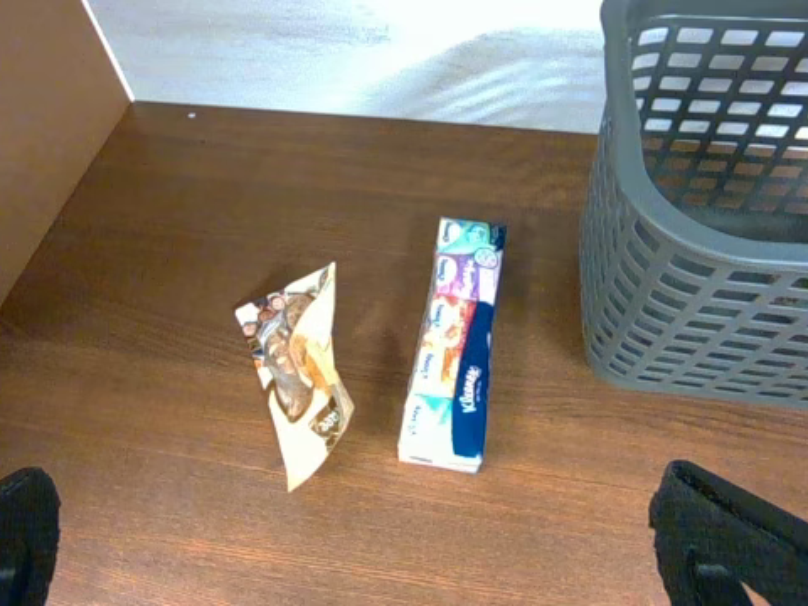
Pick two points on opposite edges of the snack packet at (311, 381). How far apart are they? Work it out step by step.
Physical size: about 17.2 cm
Edges: (284, 288), (332, 448)
Apparent size = sqrt((332 - 284)^2 + (448 - 288)^2) = 167 px
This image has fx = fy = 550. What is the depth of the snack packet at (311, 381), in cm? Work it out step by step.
Depth = focal length * physical size / apparent size = 550 * 17.2 / 167 = 56.6 cm
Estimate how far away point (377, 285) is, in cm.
63.2
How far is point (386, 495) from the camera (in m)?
0.507
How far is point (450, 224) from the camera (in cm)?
59.7
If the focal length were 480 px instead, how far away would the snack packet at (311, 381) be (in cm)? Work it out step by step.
Depth = focal length * physical size / apparent size = 480 * 17.2 / 167 = 49.4 cm
